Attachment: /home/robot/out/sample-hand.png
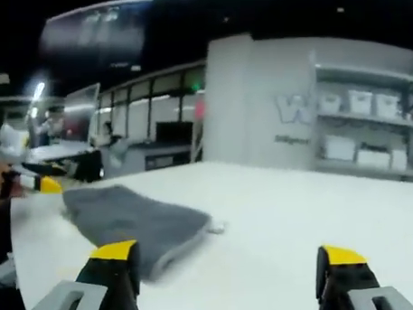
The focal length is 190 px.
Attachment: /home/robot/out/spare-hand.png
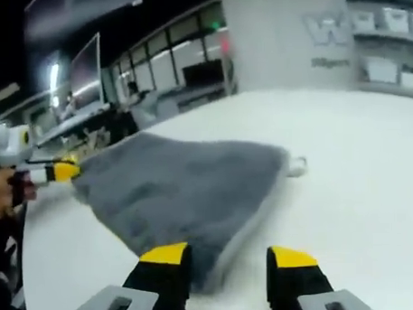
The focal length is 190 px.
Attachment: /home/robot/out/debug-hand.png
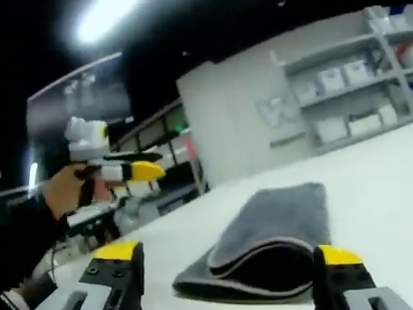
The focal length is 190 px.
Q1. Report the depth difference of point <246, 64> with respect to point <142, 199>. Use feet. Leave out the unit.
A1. 1.2

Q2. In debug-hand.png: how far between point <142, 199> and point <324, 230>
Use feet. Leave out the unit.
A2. 8.5

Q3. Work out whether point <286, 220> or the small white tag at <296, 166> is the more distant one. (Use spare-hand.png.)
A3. small white tag at <296, 166>

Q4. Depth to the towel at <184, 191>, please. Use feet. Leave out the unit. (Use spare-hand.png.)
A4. 0.6

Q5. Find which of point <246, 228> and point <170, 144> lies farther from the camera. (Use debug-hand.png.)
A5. point <170, 144>

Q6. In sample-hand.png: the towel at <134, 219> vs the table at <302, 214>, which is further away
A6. table

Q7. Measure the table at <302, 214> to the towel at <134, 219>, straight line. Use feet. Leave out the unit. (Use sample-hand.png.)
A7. 1.3

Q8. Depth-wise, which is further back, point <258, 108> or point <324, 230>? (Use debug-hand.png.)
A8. point <258, 108>

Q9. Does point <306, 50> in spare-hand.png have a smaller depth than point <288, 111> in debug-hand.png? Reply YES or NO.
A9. YES.

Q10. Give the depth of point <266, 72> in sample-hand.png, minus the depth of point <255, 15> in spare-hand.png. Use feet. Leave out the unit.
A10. 1.9

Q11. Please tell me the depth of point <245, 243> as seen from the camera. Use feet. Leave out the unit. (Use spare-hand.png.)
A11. 0.5

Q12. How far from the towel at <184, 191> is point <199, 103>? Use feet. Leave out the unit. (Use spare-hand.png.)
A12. 7.7

